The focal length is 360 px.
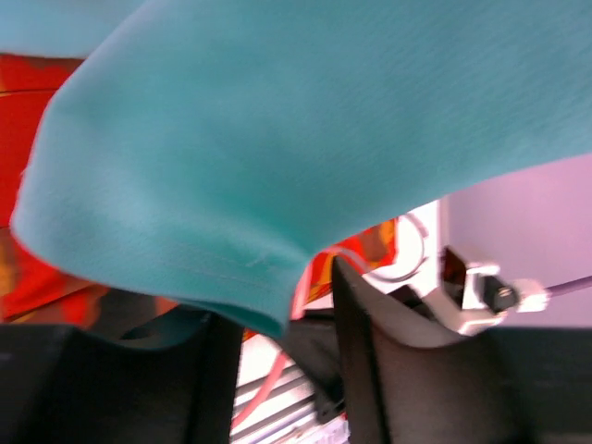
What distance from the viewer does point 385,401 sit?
0.204ft

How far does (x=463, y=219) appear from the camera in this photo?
708 millimetres

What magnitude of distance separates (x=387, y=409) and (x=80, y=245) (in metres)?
0.078

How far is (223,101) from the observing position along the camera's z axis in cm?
8.4

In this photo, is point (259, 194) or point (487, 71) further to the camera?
point (259, 194)

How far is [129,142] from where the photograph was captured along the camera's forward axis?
3.43 inches

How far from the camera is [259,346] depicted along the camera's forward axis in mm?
399

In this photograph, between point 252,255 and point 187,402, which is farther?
point 252,255

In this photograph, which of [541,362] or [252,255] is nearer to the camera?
[541,362]

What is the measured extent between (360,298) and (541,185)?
641mm

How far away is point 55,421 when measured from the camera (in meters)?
0.033

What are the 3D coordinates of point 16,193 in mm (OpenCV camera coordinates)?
(-183, -20, 234)

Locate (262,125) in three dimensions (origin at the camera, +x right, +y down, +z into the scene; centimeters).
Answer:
(-0.8, -2.3, 8.4)

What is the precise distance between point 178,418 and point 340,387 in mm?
231

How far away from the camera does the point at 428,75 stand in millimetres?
72

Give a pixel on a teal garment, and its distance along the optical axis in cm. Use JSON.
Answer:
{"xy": [324, 121], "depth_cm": 8.1}

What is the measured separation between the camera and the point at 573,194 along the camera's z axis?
1.866ft

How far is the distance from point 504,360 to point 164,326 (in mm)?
68
